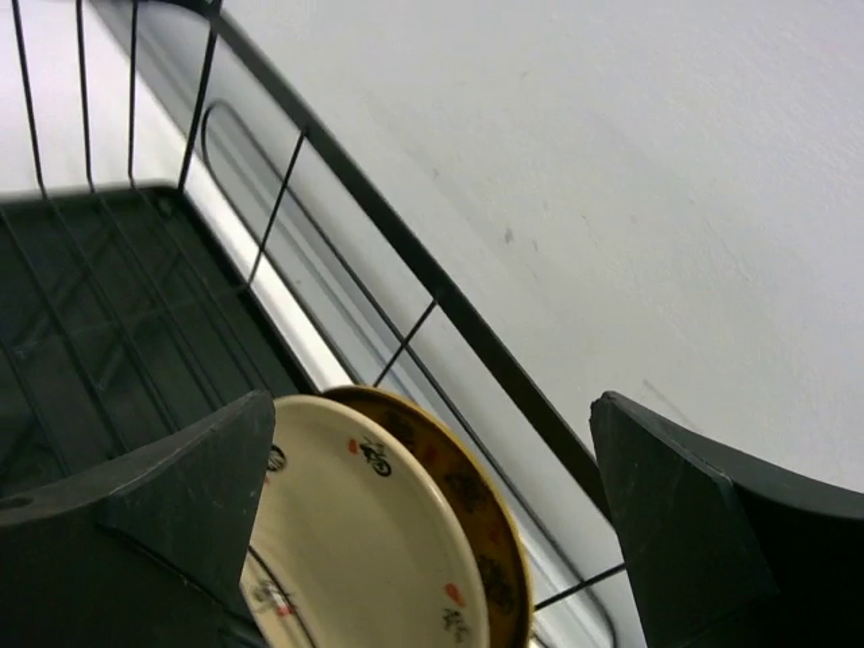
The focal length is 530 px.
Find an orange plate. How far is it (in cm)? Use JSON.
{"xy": [448, 462], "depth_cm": 20.6}
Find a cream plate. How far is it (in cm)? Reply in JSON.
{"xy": [358, 532], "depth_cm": 23.0}
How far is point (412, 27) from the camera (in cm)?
37.3
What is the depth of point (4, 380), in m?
0.287
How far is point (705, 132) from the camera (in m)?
0.272
